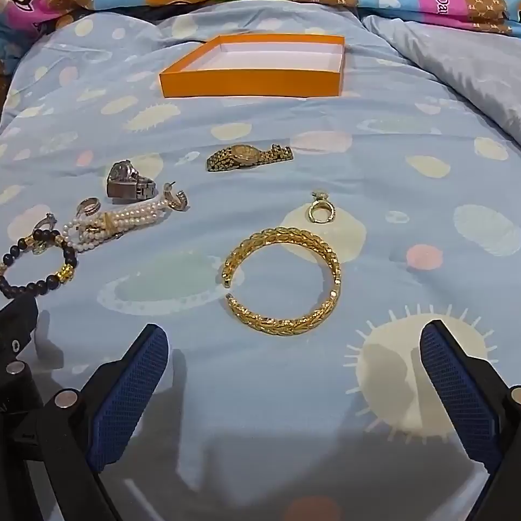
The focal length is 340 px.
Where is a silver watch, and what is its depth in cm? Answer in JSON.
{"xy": [126, 184], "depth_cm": 20.6}
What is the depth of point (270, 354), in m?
0.135
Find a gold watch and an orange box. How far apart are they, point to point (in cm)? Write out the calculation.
Gold watch: at (231, 157), depth ≈ 23.2 cm
Orange box: at (261, 55), depth ≈ 46.0 cm
Difference across the image ≈ 22.2 cm
Depth difference = 46.0 - 23.2 = 22.8 cm
Total distance = √(difference across the image² + depth difference²) = √(22.2² + 22.8²) = 31.8 cm
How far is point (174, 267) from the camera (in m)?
0.169
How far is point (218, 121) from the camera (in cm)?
28.9
